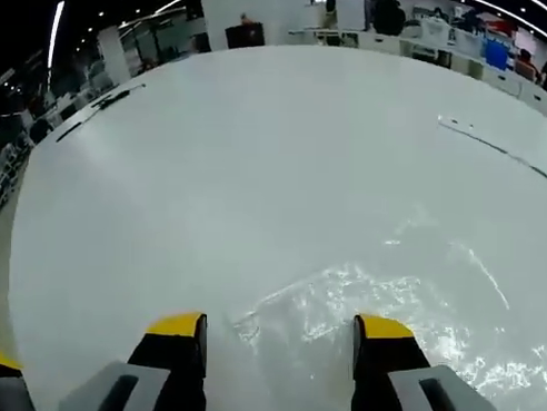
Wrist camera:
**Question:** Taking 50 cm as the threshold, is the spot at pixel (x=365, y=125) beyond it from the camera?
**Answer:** No.

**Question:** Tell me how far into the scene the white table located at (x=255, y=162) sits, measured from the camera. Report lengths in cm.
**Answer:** 26 cm.

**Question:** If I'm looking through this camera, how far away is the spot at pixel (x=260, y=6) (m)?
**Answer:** 1.66 m.

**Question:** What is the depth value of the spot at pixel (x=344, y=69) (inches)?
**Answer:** 21 in.

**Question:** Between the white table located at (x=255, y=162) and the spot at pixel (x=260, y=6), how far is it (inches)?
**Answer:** 93 in.

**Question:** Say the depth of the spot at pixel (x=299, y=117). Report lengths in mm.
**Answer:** 330 mm.

